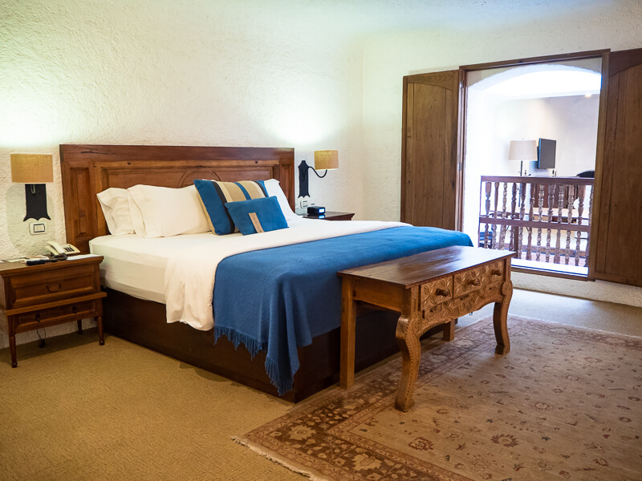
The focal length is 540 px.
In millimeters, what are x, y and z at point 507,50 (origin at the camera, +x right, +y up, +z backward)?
(1774, 1805, -5090)

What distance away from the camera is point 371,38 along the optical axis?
6.00 meters

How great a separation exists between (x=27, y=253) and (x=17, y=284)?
1.78 ft

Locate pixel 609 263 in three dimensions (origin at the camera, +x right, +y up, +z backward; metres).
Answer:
(2.50, -0.20, -4.64)

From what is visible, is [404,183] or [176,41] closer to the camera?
[176,41]

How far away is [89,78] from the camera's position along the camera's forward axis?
151 inches

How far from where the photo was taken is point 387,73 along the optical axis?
19.7 feet

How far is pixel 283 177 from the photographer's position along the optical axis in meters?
5.36

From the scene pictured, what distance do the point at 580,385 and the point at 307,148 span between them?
365 centimetres

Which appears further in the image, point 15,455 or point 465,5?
point 465,5

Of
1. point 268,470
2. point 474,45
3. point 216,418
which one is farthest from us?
point 474,45

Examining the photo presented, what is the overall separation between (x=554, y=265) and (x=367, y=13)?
3203 millimetres

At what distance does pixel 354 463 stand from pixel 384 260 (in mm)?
1342

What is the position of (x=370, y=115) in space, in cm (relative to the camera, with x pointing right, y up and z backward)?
(57, 145, -623)

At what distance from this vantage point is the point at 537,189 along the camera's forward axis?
19.6 ft

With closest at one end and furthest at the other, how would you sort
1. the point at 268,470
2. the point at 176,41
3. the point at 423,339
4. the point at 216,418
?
the point at 268,470, the point at 216,418, the point at 423,339, the point at 176,41

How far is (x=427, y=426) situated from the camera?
243cm

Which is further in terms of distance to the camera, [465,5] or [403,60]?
[403,60]

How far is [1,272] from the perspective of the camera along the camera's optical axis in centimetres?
306

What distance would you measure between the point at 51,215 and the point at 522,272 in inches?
165

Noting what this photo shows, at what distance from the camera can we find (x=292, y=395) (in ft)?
8.81

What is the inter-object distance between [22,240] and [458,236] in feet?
9.94

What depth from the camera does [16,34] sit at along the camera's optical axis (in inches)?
136
